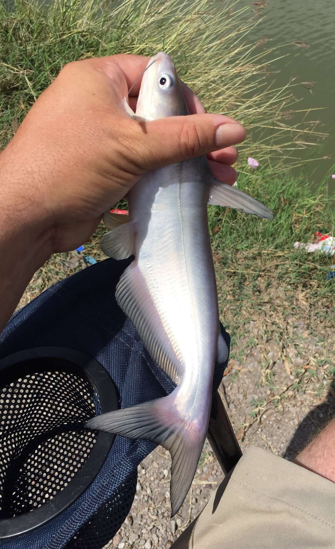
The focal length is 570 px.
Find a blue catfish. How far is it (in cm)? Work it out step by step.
Position in the image: (171, 286)
Edge pixels: (168, 56), (171, 514)
Size in the image = sqrt((171 - 168)**2 + (514 - 56)**2) = 458 px
True size ~ 27.0 cm
Distance from the camera = focal length * true size / size in the image = 570 * 27.0 / 458 = 33.6 cm
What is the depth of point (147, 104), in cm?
34.1
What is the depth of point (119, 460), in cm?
30.1
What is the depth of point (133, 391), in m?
0.33
